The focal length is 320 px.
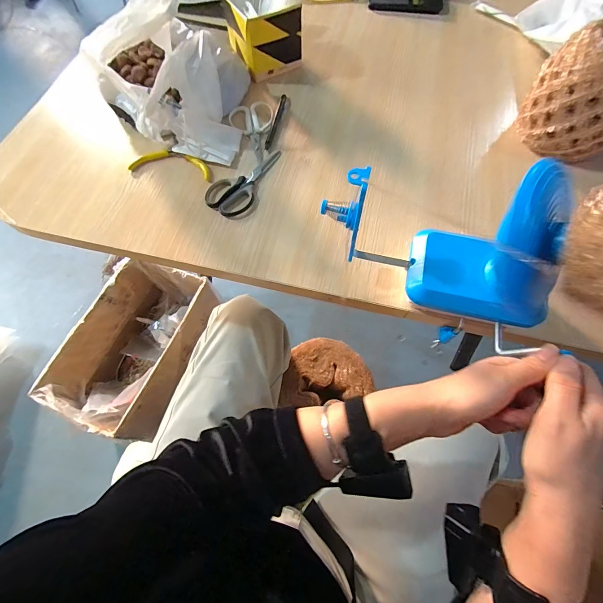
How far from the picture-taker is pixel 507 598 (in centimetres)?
25.0

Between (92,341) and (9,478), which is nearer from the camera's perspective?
(92,341)

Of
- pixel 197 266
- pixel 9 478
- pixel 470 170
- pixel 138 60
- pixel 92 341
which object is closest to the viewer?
pixel 197 266

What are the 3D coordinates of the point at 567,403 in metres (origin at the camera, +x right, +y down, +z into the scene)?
(0.210, 0.081, 0.250)

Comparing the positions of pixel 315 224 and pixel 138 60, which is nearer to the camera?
pixel 315 224

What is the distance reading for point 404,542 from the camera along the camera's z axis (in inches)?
16.94

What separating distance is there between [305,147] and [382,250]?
231 millimetres

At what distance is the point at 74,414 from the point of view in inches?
28.44

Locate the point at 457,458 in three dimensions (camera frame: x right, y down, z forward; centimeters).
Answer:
(23.7, 23.9, 48.2)

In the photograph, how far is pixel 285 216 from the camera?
18.36 inches

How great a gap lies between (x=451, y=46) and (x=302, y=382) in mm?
875

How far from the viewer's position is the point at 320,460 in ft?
0.976

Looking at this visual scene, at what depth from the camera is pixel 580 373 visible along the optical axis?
0.887 feet

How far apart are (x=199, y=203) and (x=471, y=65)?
588 millimetres

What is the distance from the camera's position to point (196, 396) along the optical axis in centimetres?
53.6

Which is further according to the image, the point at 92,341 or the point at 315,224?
the point at 92,341

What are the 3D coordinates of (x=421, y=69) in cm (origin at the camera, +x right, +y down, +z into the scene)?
(23.3, -45.0, 61.5)

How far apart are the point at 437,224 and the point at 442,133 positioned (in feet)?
0.672

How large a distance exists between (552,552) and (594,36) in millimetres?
585

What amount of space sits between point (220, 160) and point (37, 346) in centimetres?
118.2

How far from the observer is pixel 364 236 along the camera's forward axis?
44.4cm

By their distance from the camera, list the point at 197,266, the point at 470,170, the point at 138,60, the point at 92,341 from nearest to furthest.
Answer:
the point at 197,266, the point at 470,170, the point at 138,60, the point at 92,341

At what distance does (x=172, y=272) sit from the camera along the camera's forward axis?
917mm
